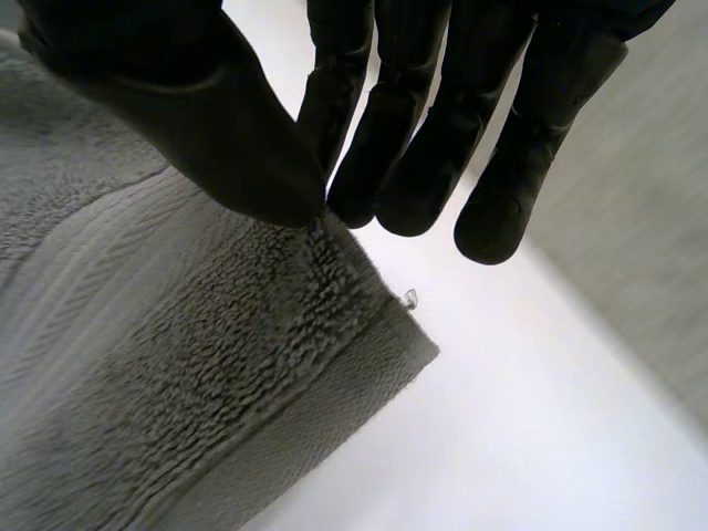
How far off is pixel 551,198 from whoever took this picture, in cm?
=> 58.9 centimeters
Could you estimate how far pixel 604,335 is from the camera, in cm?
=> 56.8 centimeters
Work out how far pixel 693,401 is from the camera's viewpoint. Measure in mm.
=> 544 millimeters
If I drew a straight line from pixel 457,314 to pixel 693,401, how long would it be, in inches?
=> 14.5 inches
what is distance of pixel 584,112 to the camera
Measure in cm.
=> 53.7 centimeters
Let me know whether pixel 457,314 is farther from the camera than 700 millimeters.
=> No
